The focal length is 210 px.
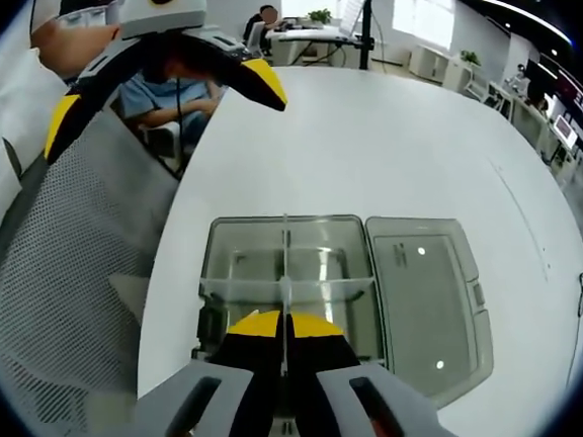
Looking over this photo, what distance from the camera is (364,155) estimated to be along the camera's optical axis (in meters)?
0.27

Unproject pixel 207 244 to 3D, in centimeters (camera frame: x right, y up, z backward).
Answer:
(-6.0, -1.9, -14.5)

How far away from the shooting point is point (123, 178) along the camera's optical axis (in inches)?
6.95

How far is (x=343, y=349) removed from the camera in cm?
7.2

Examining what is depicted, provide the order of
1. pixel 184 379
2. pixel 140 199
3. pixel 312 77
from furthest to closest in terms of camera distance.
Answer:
pixel 312 77 → pixel 140 199 → pixel 184 379

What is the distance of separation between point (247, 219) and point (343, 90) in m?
0.42

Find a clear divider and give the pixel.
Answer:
(285, 248)

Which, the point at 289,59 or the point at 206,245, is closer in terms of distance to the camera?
the point at 206,245

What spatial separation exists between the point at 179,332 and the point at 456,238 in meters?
0.27

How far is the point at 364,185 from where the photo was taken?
0.783ft

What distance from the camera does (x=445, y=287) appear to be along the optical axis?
14.0 centimetres

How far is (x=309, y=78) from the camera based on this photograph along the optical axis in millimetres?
472

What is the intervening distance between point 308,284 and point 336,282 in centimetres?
1.7

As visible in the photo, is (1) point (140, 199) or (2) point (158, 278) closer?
(2) point (158, 278)

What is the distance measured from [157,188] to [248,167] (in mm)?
118

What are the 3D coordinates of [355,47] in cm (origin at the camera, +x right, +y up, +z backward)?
(25.0, 64.9, -59.4)

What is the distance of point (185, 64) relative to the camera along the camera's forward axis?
13.5cm

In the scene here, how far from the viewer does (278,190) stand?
0.771 ft
